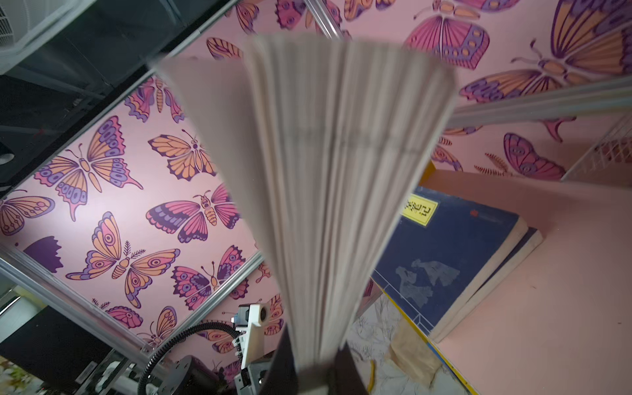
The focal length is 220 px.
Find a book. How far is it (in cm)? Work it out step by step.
Pixel: (455, 237)
Opposite edges: (409, 317), (475, 203)
Size in the image = √((475 - 409)² + (317 - 203)²) = 132 px
Physical size ≈ 13.0 cm
Depth = focal length · physical size / size in the image = 220 · 13.0 / 132 = 21.7 cm
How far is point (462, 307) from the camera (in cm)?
19.5
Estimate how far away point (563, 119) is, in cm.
35.9
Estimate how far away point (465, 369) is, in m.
0.17
